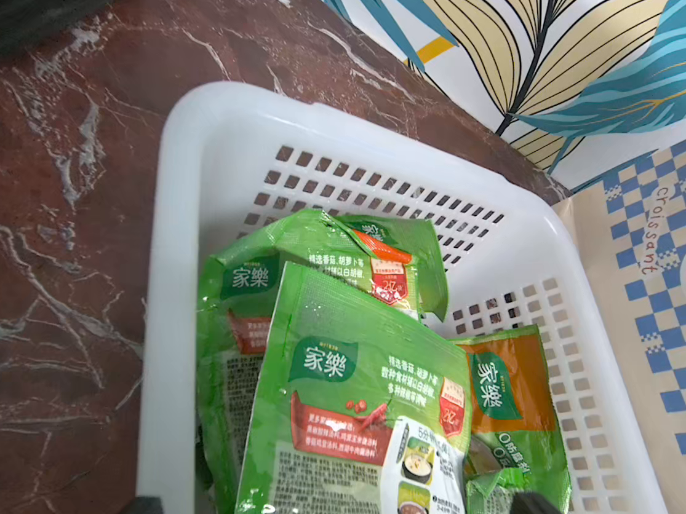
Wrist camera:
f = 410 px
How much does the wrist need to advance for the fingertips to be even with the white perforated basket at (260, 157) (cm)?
13
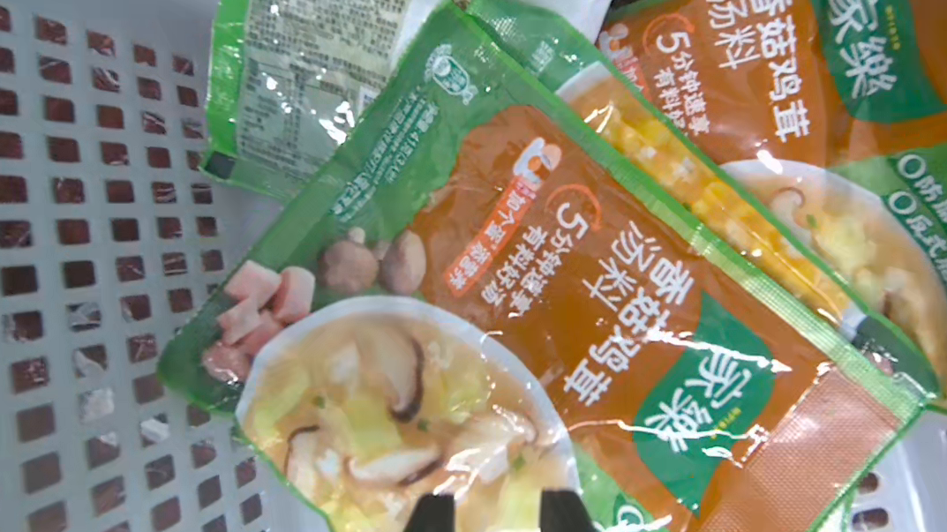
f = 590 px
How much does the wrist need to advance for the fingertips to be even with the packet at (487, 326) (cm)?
6
